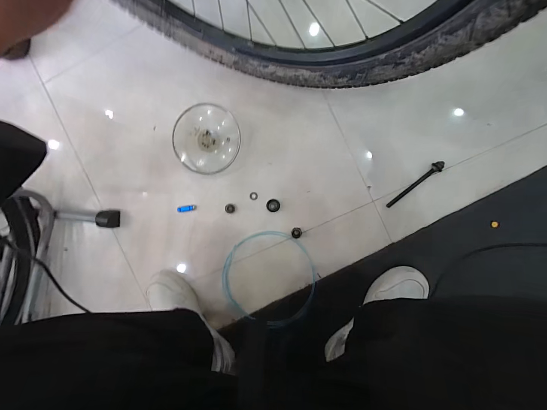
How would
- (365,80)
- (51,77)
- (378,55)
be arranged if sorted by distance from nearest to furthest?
(378,55)
(365,80)
(51,77)

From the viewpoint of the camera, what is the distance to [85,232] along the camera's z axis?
2.177ft

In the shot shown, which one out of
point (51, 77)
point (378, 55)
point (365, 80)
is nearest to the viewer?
point (378, 55)

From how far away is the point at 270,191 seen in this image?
0.60 m

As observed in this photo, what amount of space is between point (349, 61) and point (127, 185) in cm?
57.3

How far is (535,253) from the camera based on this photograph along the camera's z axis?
1.076 ft

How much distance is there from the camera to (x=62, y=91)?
2.117 ft

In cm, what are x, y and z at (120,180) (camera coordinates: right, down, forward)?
(-38.5, -6.1, 64.9)

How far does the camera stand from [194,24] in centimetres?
50.1

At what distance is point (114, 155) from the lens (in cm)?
64.8

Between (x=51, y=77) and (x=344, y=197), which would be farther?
(x=51, y=77)

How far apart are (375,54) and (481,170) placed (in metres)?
0.37

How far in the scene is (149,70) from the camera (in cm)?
61.4

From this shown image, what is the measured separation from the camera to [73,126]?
64.8cm

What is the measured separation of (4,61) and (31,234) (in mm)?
435

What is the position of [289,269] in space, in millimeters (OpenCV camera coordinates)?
(37, 151, 602)

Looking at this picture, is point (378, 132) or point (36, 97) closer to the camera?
point (378, 132)

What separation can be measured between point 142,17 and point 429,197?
2.312ft

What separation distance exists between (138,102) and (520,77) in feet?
2.71

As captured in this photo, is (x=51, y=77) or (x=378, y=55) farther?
(x=51, y=77)

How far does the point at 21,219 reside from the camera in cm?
59.3

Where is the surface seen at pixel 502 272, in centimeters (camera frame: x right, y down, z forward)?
(32.5, 9.7, 36.5)

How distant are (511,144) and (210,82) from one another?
0.65m
